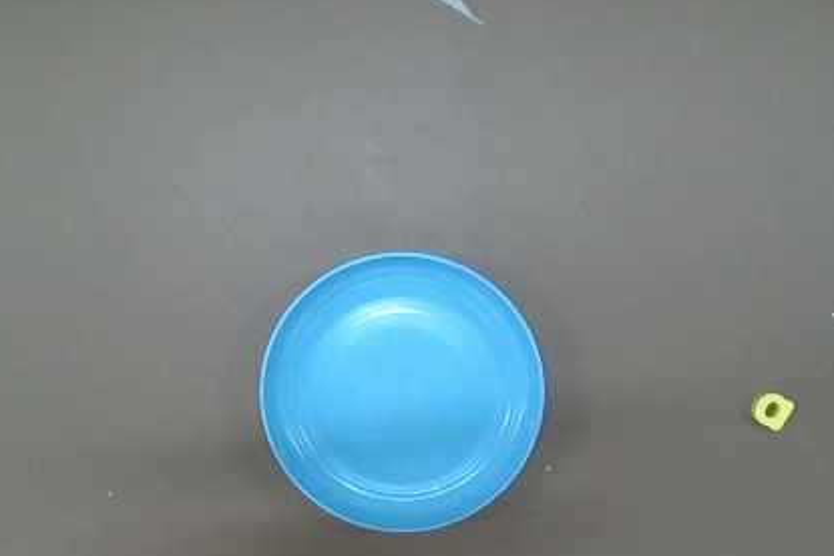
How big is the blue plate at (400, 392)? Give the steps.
Physical size ≈ 20.0 cm
Edge pixels: (260, 393), (545, 393)
Size in pixels = 545 - 260 = 285 px
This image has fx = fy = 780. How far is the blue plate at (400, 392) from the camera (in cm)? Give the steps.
Distance from the camera = focal length · physical size / size in pixels = 780 · 20.0 / 285 = 54.7 cm
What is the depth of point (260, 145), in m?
0.546
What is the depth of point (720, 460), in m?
0.571
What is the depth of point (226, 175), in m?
0.550
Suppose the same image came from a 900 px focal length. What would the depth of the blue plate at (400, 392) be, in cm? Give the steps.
Distance from the camera = focal length · physical size / size in pixels = 900 · 20.0 / 285 = 63.2 cm
